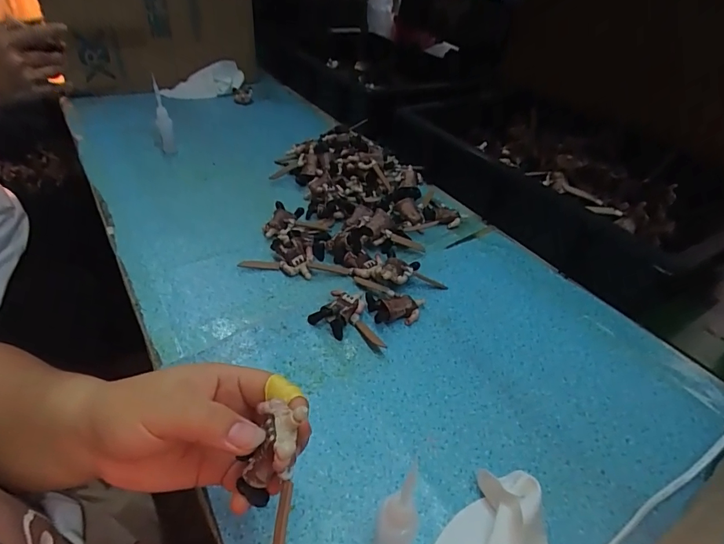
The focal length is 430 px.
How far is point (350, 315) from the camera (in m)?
0.414
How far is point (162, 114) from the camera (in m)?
0.688
